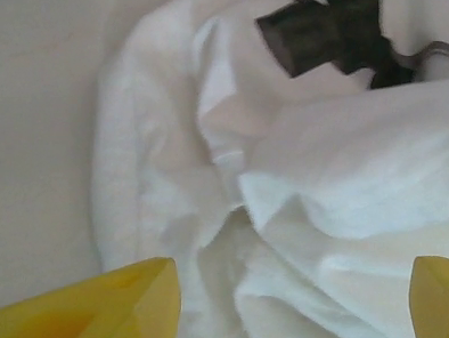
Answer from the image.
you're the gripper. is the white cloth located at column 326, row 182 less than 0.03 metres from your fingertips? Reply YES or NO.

NO.

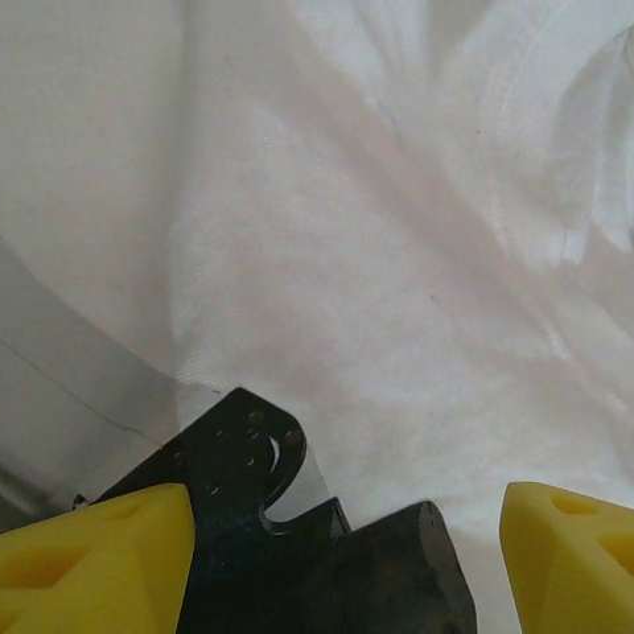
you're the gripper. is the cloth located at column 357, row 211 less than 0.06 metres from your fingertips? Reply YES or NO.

NO.

